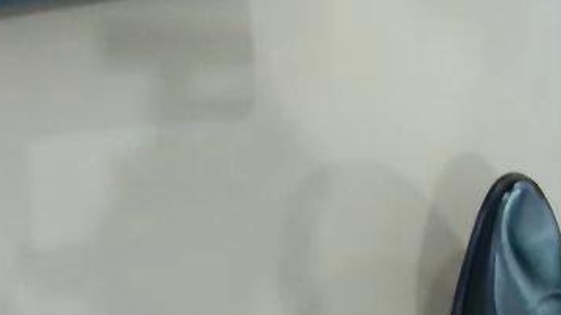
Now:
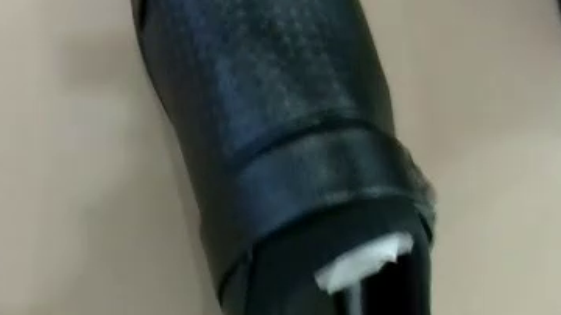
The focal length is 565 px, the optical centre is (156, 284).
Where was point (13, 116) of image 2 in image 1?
out of view
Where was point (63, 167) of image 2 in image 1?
out of view
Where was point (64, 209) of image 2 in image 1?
out of view
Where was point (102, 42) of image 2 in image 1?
[390, 310]
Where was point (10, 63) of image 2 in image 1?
out of view
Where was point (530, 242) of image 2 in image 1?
out of view
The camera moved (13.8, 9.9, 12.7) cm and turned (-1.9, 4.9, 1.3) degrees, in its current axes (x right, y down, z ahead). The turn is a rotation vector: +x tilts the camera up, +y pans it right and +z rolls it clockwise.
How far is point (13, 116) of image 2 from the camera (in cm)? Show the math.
Same point in image 1: out of view, so can't triangulate
Estimated depth ≈ 22.0 cm
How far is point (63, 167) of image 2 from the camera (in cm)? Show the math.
Same point in image 1: out of view, so can't triangulate
Estimated depth ≈ 22.8 cm
